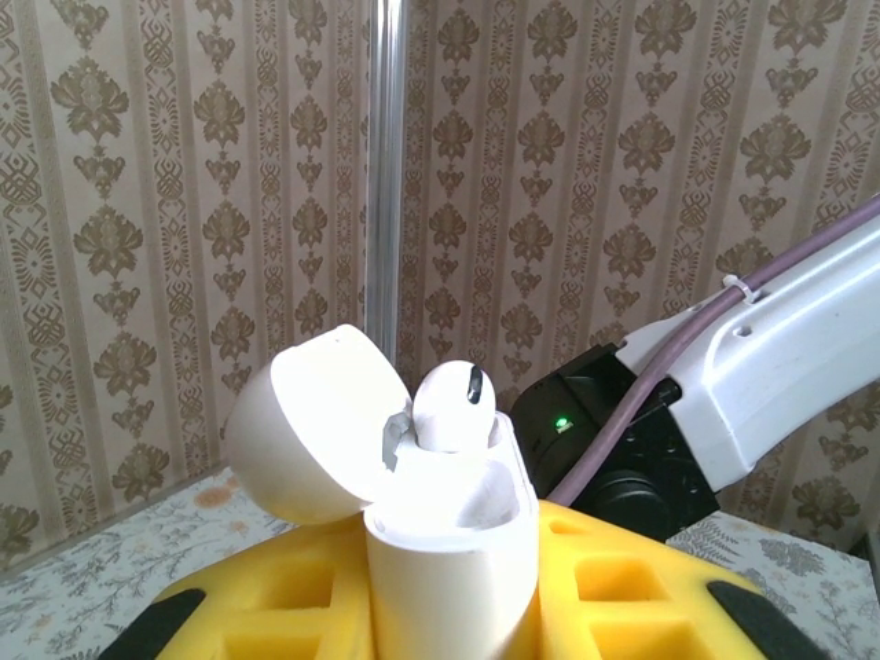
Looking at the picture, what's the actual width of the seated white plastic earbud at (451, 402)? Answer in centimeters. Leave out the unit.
1.3
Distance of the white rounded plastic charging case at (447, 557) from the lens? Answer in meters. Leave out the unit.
0.055
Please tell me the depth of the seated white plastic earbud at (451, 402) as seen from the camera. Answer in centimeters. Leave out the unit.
8.0
